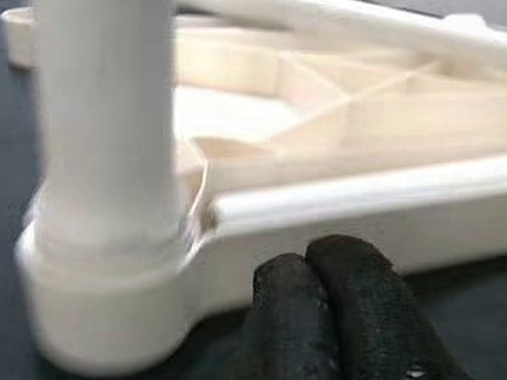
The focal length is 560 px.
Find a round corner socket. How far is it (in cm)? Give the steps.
Pixel: (105, 318)
Endpoints: (27, 295), (194, 320)
Size in the image = √((194 - 27)² + (320 - 295)²) = 169 px
True size ≈ 5.2 cm
Distance from the camera = focal length · true size / size in the image = 560 · 5.2 / 169 = 17.2 cm
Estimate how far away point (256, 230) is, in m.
0.182
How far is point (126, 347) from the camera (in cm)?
17.4
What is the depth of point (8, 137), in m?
0.320
